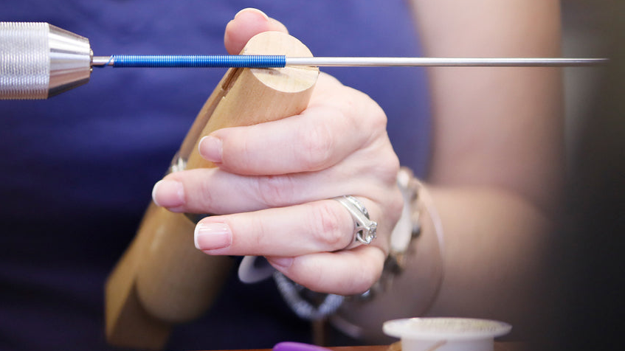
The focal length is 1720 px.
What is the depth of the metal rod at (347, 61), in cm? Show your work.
Edges: (91, 61), (606, 61)
Physical size ≈ 18.7 cm
Apparent size = 606 - 91 = 515 px
Distance = focal length · physical size / apparent size = 1720 · 18.7 / 515 = 62.5 cm
